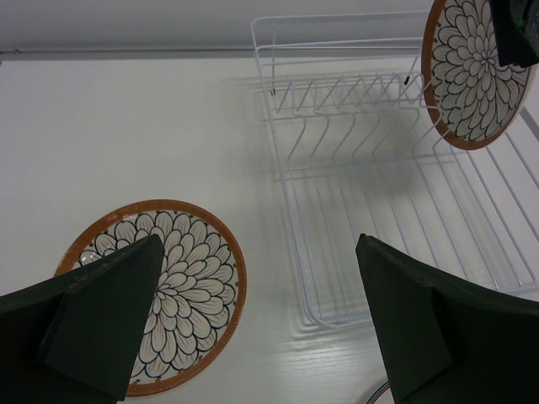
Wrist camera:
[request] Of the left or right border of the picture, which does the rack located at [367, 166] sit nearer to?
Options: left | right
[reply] right
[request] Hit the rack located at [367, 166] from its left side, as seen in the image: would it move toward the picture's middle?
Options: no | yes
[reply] no
